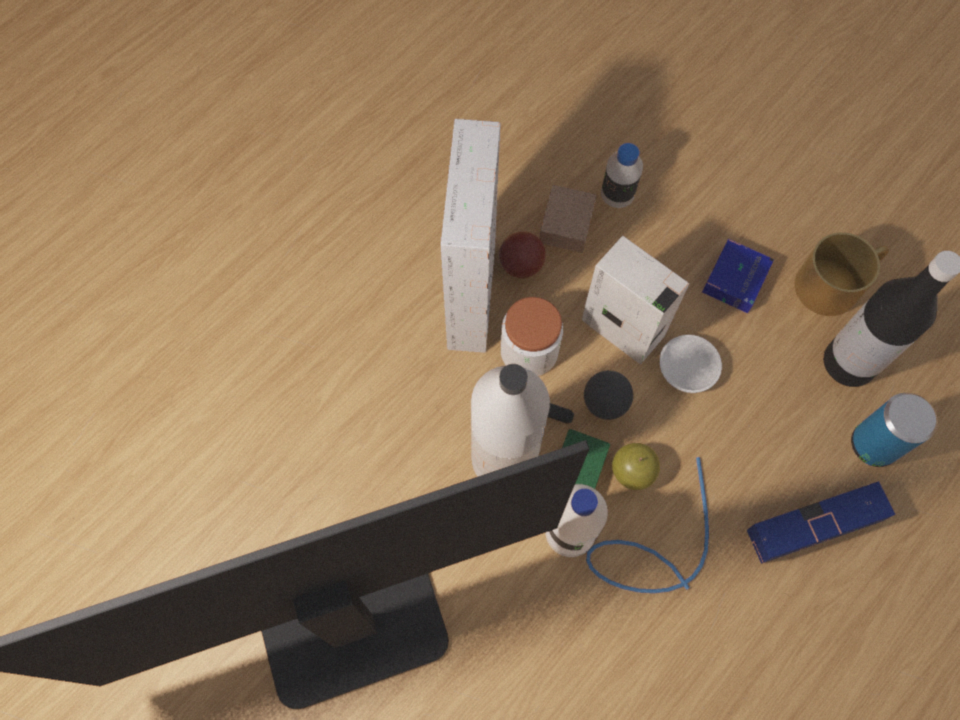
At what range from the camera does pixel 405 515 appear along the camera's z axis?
0.801 meters

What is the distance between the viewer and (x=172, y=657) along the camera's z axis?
1029mm

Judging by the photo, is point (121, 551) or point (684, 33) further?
point (684, 33)

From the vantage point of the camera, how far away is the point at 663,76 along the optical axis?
60.18 inches

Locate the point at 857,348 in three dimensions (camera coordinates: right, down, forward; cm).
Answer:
(49.0, -1.5, 124.7)

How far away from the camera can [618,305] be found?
4.114 ft

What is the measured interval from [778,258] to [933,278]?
1.108 feet

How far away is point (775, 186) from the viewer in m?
1.455

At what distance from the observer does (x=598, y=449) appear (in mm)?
1269

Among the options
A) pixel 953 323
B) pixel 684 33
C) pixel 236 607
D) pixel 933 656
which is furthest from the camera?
pixel 684 33

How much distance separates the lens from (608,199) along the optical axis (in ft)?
4.689

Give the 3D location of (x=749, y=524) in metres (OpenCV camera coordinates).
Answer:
(0.355, 0.216, 1.265)

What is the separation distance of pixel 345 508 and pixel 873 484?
688 millimetres

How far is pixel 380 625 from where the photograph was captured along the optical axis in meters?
1.204

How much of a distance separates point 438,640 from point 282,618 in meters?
0.237

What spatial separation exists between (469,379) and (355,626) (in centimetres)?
39.2

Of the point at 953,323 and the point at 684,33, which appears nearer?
the point at 953,323
